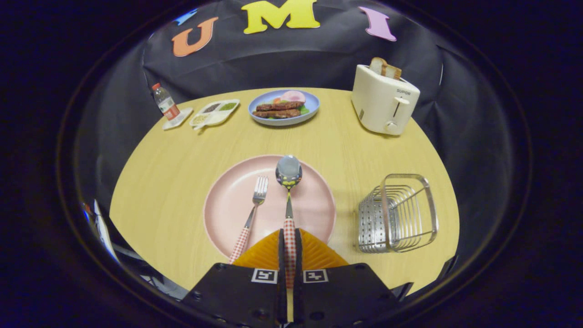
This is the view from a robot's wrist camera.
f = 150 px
Prompt: distance camera the table @ [173, 155]
Answer in cm.
Response: 30 cm

Prompt: What distance separates the surface at [342, 262] from the camera in cm?
Response: 7 cm

Prompt: How far do you reckon the surface at [196, 236] is from the surface at [324, 197] in cm?
Response: 23 cm

Prompt: Of the surface at [323, 107] and the surface at [283, 168], which lies nearer to the camera?
Response: the surface at [283, 168]

Prompt: How far from the camera would you say the surface at [248, 148] is in cm?
Response: 31 cm

